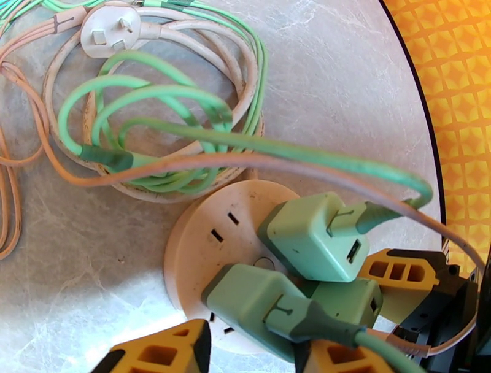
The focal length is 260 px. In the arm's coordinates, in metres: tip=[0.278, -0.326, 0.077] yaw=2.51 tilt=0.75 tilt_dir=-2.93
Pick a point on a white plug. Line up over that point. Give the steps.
White plug: pixel (111, 26)
Where the gripper would land: (253, 323)
Offset right in the picture ≈ -0.063 m
Offset up in the picture ≈ 0.132 m
Picture right, in the arm's axes = (cos(yaw), sin(yaw)) = (cos(2.51), sin(2.51)) = (-0.807, 0.590)
Picture up, in the arm's axes = (-sin(yaw), cos(yaw)) = (-0.590, -0.807)
Move = offset right × picture right + offset up × picture up = -0.063 × (-0.807, 0.590) + 0.132 × (-0.590, -0.807) = (-0.027, -0.144) m
Target = tip + move = (0.278, -0.326) + (-0.027, -0.144) = (0.251, -0.470) m
Distance to move = √((-0.027)² + (-0.144)²) = 0.147 m
Lined up to begin with (within 0.02 m)? 0.147 ≥ 0.02, so no
